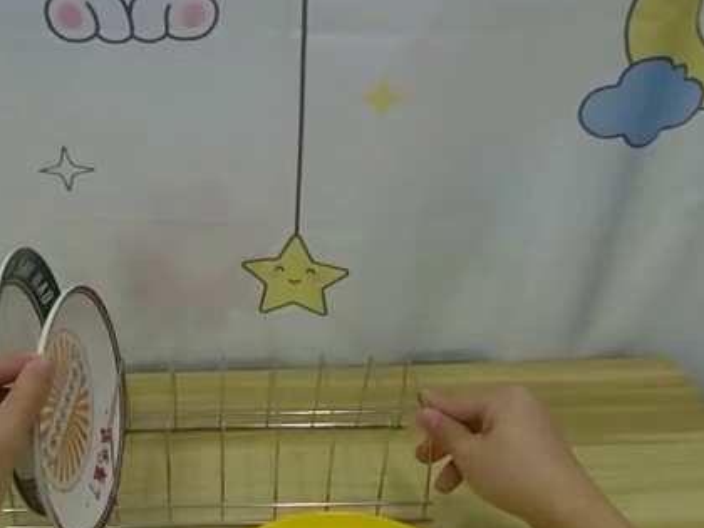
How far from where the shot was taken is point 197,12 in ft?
1.88

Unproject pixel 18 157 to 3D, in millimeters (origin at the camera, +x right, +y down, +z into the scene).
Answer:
(-251, -89, 596)

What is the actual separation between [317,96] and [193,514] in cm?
34.8

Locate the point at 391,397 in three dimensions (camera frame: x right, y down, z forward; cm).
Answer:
(3.0, 11.6, 64.8)

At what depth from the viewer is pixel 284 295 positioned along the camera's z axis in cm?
70.6

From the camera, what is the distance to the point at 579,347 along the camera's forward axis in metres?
0.77

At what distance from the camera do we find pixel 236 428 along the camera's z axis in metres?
0.64

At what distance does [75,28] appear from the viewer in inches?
21.88

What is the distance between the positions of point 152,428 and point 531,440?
0.970 ft

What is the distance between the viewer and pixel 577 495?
0.46m

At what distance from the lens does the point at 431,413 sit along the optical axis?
0.55 meters

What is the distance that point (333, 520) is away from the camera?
1.740 feet

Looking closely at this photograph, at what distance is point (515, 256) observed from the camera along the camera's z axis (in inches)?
28.01

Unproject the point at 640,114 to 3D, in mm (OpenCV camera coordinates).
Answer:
(218, -126, 673)
